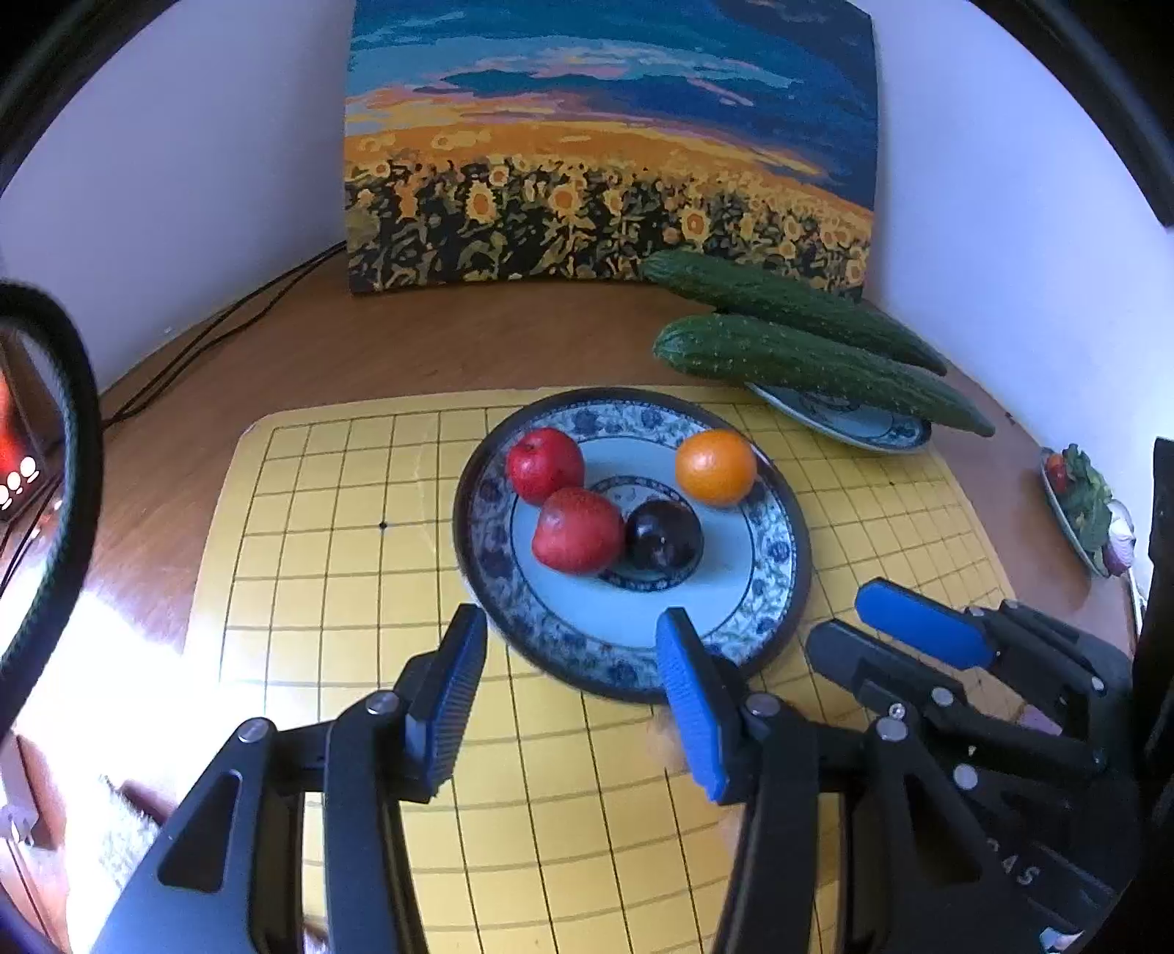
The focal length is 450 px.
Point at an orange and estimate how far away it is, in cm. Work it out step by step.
Location: (715, 461)
Edge pixels: (716, 429), (716, 506)
Apparent size = 506 − 429 = 77 px
Physical size ≈ 3.2 cm
Depth = focal length × physical size / apparent size = 450 × 3.2 / 77 = 18.7 cm
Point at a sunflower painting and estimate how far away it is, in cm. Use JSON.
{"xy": [519, 137], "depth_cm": 24.6}
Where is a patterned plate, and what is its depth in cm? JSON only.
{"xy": [585, 630], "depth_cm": 15.5}
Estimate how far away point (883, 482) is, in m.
0.226
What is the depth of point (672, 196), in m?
0.292
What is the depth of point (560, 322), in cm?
28.7
